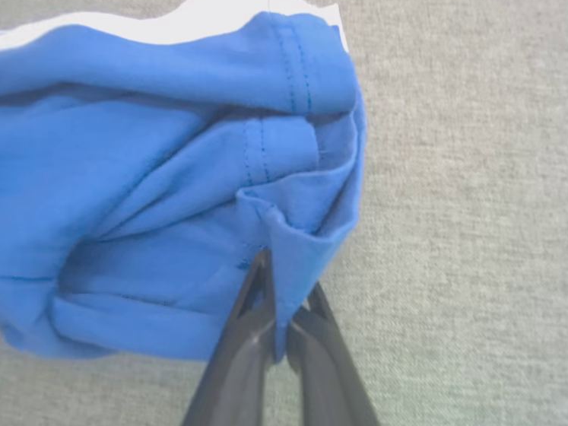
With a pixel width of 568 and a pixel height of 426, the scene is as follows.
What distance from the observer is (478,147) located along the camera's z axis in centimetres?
14.5

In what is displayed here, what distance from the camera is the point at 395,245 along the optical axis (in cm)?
13.3

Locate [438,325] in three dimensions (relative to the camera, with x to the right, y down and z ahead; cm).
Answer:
(5.0, 3.7, 12.4)

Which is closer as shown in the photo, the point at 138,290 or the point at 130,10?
the point at 138,290

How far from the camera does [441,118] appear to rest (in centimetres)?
15.0

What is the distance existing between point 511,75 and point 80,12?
7.90 inches

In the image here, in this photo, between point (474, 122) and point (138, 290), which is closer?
point (138, 290)

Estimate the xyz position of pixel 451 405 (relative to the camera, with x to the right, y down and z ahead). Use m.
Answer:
(0.052, 0.060, 0.116)

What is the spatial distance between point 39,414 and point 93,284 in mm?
51

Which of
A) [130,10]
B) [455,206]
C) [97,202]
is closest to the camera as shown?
[97,202]

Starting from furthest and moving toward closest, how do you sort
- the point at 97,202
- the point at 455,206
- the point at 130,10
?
the point at 130,10, the point at 455,206, the point at 97,202

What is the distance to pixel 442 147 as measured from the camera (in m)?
0.145

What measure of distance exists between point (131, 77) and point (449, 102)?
0.391ft

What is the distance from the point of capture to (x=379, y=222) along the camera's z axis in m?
0.136

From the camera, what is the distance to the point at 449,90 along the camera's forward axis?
15.5 centimetres

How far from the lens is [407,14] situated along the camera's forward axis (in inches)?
6.80

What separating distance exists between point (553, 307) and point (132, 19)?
20.0 cm

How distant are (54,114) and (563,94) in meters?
0.194

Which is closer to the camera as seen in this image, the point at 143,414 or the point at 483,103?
the point at 143,414

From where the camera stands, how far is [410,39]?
0.167m

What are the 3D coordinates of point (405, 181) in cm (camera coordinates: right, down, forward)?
(4.5, -1.1, 14.1)

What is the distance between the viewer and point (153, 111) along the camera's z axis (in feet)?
0.418
